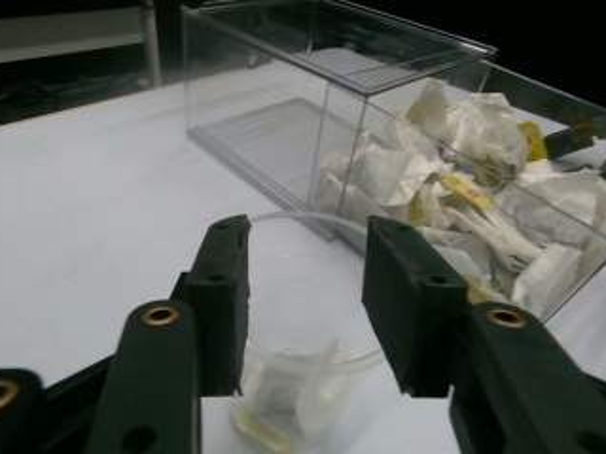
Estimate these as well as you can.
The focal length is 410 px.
Point (141, 76) has a depth from the camera of 80.7 in.
A straight line from the cup at (311, 377) to the tea bags at (470, 190) would be 7.4 in long.
The cup at (311, 377) has a depth from the camera of 4.0 in.
The distance from the camera to point (44, 112) is 65.5 in.
Comparing how far point (197, 104) and the tea bags at (470, 190) are from the camera, the farther is point (197, 104).
